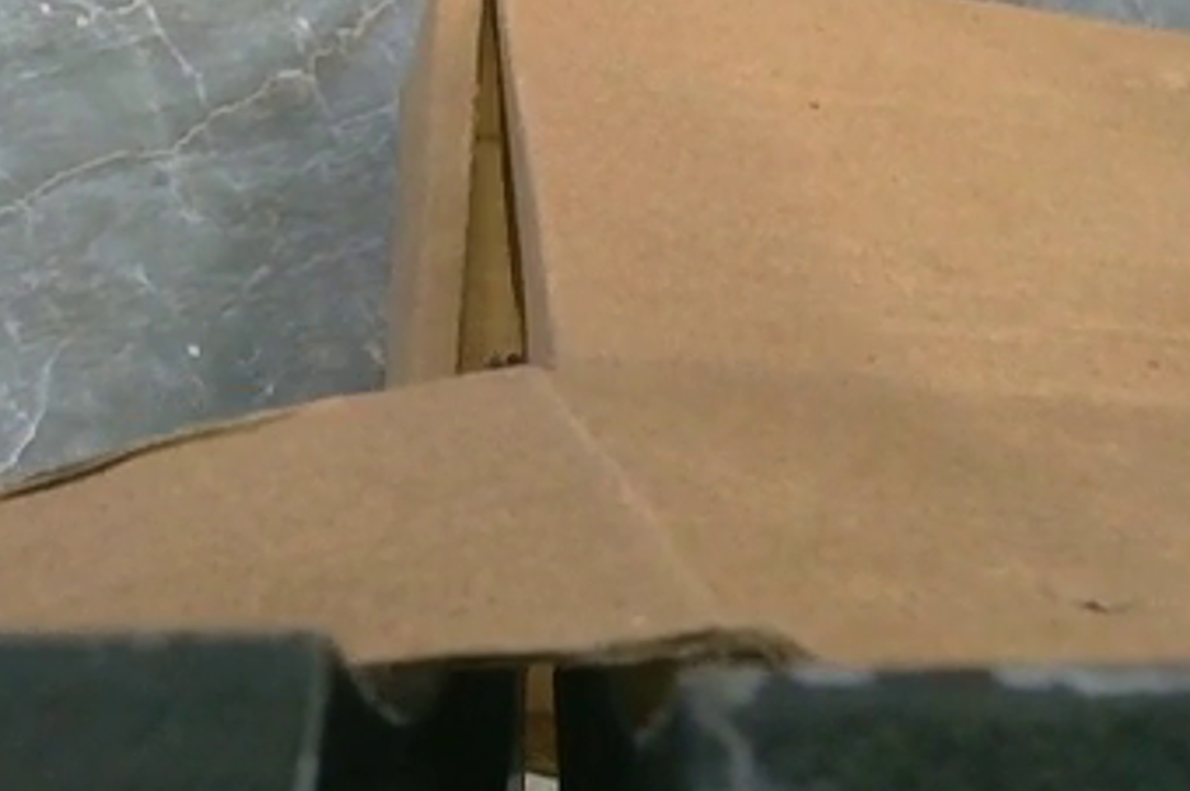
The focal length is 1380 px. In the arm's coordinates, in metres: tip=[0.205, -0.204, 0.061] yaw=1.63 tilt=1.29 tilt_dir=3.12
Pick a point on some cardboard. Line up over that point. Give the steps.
Cardboard: pixel (953, 330)
Spot straight below the gripper: (538, 406)
Error right in the picture ≈ 0.024 m
Error up in the picture ≈ -0.004 m
Picture right, in the arm's axes = (cos(yaw), sin(yaw)) = (cos(1.63), sin(1.63)) = (-0.059, 0.998)
Picture up, in the arm's axes = (-sin(yaw), cos(yaw)) = (-0.998, -0.059)
Move = error right · picture right + error up · picture up = 0.024 · (-0.059, 0.998) + (-0.004) · (-0.998, -0.059) = (0.003, 0.024) m
Goal = tip + move = (0.205, -0.204) + (0.003, 0.024) = (0.208, -0.180) m
Distance to move = √(0.003² + 0.024²) = 0.024 m
Lined up before the move (within 0.02 m)? 0.024 ≥ 0.02, so no
